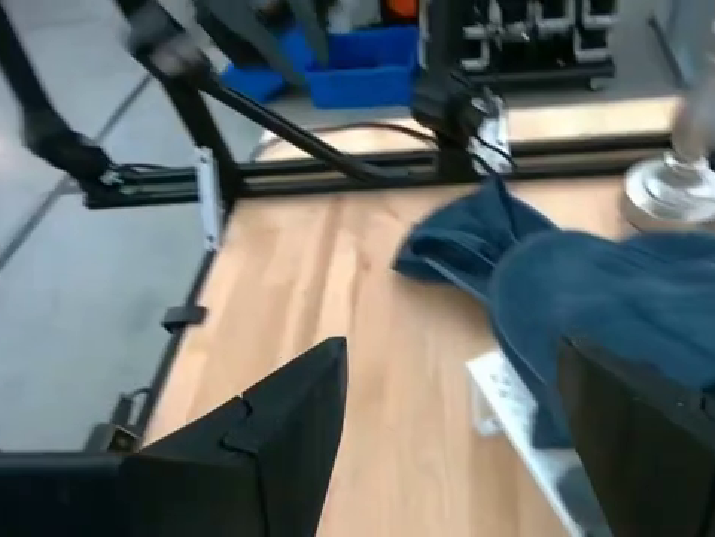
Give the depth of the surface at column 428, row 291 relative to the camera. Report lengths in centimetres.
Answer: 63.0 centimetres
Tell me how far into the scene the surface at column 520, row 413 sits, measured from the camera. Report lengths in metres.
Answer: 0.363 metres
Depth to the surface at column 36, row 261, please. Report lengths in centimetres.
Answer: 211.0 centimetres
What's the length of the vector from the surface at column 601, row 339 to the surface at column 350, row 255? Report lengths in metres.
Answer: 0.444 metres
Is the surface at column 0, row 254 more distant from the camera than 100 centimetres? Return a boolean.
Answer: True
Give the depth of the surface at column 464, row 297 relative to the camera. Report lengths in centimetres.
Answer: 61.2 centimetres
